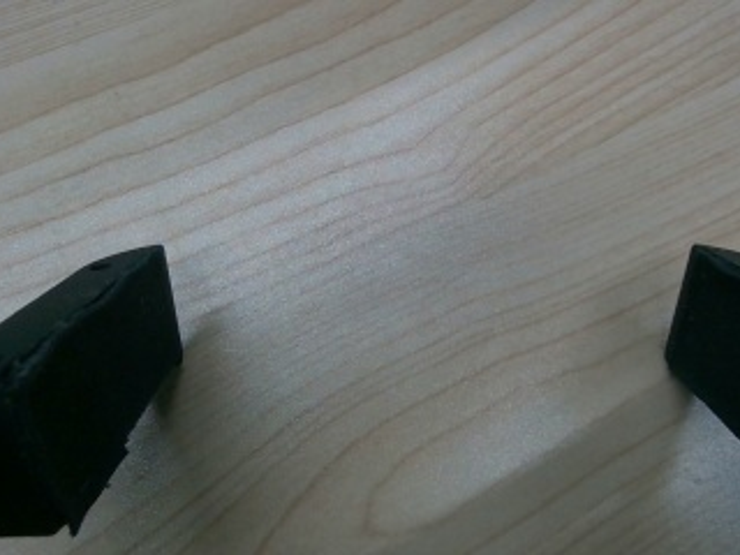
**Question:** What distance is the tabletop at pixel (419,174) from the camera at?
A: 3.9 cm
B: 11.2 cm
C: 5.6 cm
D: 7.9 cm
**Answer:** B

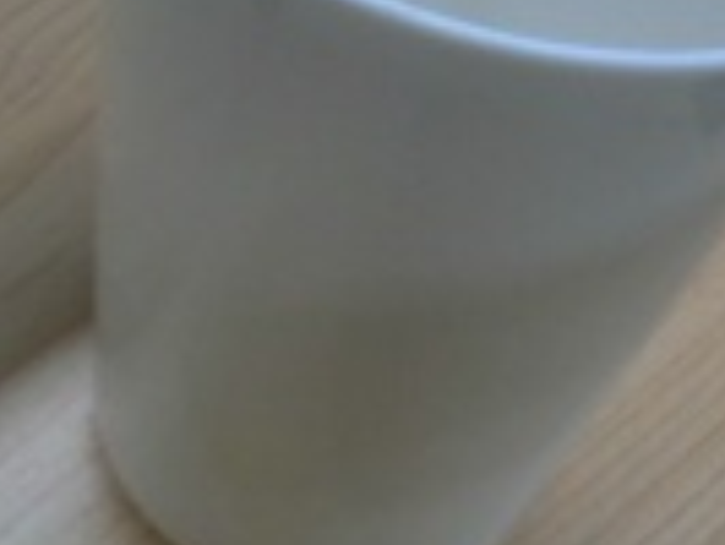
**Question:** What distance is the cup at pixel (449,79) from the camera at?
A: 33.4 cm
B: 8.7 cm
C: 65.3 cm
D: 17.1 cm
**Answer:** B

